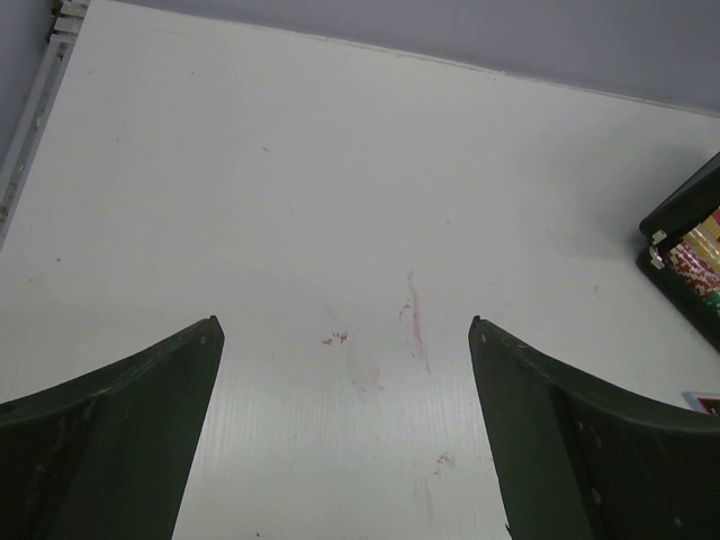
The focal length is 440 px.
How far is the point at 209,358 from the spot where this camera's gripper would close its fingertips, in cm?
4.4

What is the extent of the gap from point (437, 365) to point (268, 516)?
0.671 feet

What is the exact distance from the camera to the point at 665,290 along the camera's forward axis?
0.545 metres

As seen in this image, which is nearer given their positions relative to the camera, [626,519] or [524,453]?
[626,519]

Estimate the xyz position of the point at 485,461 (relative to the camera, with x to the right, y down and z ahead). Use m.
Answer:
(0.116, 0.176, 0.413)

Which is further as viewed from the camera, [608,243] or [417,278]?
[608,243]

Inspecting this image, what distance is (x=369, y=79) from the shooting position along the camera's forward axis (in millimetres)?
589

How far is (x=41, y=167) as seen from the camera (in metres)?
0.434

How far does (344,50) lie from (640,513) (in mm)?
644

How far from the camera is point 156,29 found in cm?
54.2

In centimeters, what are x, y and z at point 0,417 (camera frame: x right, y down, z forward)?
(-6.0, 2.3, 7.2)

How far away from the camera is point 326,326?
0.433 meters

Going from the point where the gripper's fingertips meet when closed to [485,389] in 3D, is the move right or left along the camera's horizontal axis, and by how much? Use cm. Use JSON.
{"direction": "right", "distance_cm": 4.3}

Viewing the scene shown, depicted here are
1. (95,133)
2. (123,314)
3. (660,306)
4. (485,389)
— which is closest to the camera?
(485,389)

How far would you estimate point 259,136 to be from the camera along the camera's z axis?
50.9 centimetres

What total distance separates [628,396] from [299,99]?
0.538 meters

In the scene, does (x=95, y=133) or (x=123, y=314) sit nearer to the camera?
(x=123, y=314)

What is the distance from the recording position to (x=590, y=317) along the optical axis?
1.672 ft

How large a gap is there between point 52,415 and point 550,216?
1.893 ft

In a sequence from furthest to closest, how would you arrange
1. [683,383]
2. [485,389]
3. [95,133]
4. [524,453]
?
1. [683,383]
2. [95,133]
3. [485,389]
4. [524,453]

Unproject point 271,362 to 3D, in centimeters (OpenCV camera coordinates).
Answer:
(-8.4, 8.1, 40.7)

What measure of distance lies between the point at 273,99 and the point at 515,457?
1.715 feet

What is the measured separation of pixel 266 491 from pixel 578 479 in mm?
341

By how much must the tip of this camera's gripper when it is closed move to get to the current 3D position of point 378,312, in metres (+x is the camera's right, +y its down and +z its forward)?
(0.022, 0.019, 0.303)

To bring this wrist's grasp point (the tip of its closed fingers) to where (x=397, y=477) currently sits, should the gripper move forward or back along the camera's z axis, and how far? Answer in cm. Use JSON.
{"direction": "forward", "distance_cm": 24.0}

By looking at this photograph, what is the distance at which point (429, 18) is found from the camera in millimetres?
587

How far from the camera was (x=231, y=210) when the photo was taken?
0.461m
